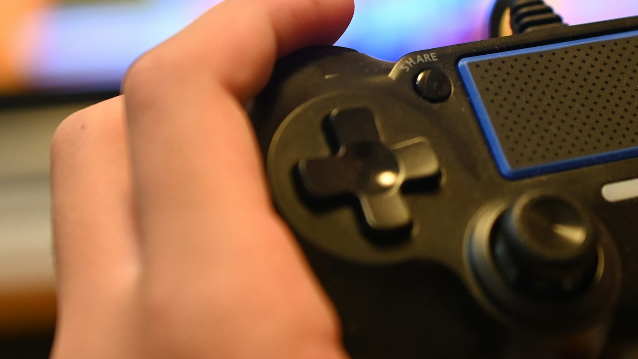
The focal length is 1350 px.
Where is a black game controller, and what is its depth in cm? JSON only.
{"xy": [629, 199], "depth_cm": 29.6}
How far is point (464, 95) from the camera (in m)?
0.306
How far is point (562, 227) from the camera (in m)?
0.272
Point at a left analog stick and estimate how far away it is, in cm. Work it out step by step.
Location: (545, 246)
Edge pixels: (507, 209), (587, 285)
Size in pixels = √((587 - 507)² + (285 - 209)²) = 110 px
Real size ≈ 2.2 cm
Depth = focal length · real size / size in pixels = 1350 · 2.2 / 110 = 27.0 cm
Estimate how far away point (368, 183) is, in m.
0.279
